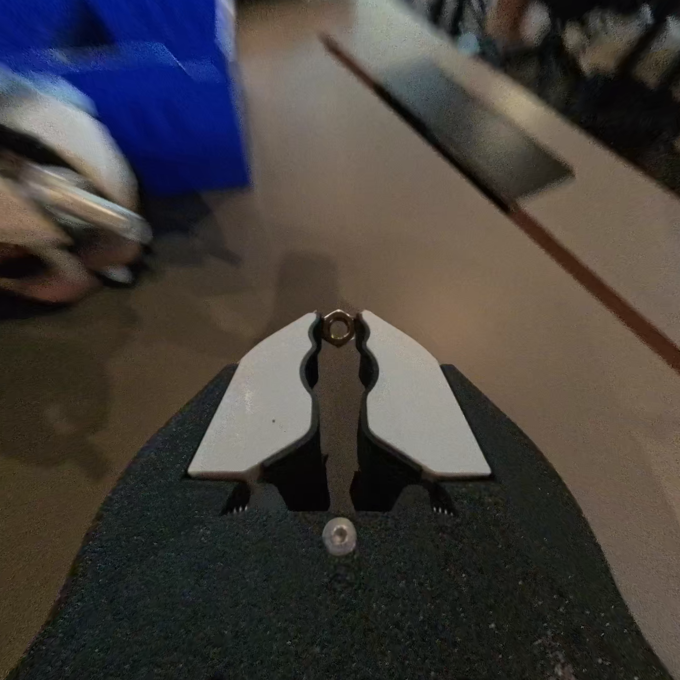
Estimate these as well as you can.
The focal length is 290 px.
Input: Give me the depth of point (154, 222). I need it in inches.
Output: 10.3 inches
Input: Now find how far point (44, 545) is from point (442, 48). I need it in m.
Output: 0.671 metres
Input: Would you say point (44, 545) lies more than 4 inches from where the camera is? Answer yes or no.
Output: yes
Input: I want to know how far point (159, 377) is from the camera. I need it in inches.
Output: 7.9 inches
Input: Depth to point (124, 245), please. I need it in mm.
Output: 188 millimetres
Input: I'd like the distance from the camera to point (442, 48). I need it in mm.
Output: 412 millimetres
